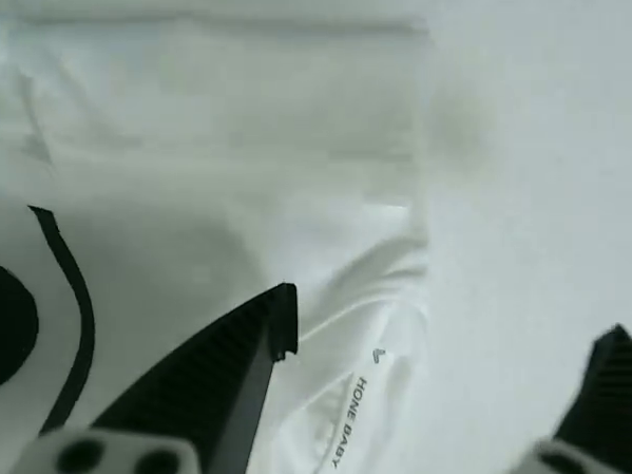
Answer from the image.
what is distance of the label at pixel x=348, y=425 to the camera
A: 0.281 meters
B: 0.118 meters
C: 0.182 meters

C

What depth does the camera see the point at x=122, y=55 at?
A: 0.158 meters
B: 0.038 meters
C: 0.019 meters
D: 0.077 meters

A

how about the point at x=57, y=244, is it farther than 0.09 meters from the camera
A: Yes
B: No

A

